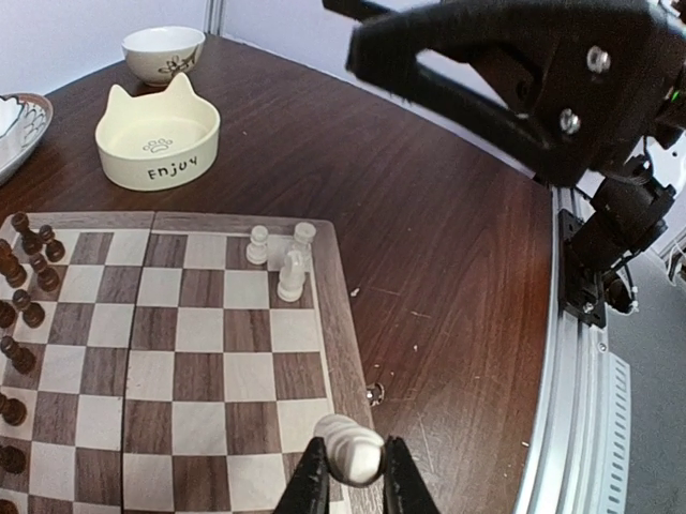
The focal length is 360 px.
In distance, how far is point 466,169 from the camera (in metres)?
0.46

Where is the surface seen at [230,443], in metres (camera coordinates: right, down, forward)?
(-0.065, 0.094, 0.170)

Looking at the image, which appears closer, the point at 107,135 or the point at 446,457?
the point at 446,457

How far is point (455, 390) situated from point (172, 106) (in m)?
0.40

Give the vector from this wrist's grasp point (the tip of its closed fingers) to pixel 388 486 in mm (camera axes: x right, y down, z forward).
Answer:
(7, -5, -24)

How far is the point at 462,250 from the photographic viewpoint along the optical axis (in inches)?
13.94

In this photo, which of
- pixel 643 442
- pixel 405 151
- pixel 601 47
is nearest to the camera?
pixel 601 47

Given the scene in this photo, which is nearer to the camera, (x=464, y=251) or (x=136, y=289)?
(x=136, y=289)

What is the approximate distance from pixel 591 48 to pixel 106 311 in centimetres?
26.2

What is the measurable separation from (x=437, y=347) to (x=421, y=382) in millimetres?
36

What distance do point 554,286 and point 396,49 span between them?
0.37 metres

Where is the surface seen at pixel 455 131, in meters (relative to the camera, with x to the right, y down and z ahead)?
(0.164, -0.219, 0.536)

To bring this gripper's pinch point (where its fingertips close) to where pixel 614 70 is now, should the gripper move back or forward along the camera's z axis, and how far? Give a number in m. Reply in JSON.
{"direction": "back", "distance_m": 0.028}

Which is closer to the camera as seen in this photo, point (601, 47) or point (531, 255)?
point (601, 47)

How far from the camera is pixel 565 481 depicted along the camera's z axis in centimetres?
22.2

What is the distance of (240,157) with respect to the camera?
1.158ft

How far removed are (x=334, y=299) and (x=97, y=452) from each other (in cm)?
18.0

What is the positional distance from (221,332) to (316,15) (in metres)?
0.60

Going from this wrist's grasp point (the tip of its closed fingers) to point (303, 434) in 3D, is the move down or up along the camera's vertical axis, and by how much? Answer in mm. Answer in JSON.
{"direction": "down", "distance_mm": 39}

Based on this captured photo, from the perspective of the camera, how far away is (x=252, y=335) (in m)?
0.21

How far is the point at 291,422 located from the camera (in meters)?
0.19

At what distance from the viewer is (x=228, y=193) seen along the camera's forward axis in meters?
0.32

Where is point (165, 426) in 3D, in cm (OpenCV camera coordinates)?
(-10.1, 8.6, 16.4)

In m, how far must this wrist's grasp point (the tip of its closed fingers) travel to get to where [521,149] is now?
0.10

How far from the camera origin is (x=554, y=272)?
0.38 meters

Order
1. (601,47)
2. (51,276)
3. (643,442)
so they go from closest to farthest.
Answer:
(601,47)
(51,276)
(643,442)

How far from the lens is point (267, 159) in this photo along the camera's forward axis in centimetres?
36.2
